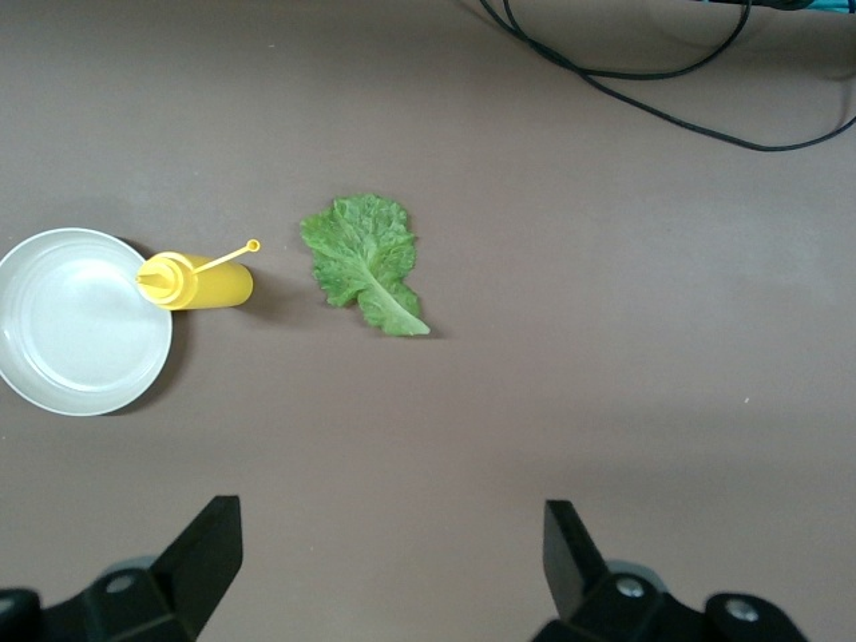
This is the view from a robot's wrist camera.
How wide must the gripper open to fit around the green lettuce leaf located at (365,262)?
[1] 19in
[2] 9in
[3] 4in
[3] 4in
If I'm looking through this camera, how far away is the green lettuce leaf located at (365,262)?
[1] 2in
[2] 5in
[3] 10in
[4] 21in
[4] 21in
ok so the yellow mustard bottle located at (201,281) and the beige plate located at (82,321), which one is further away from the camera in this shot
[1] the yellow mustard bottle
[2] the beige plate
[2] the beige plate
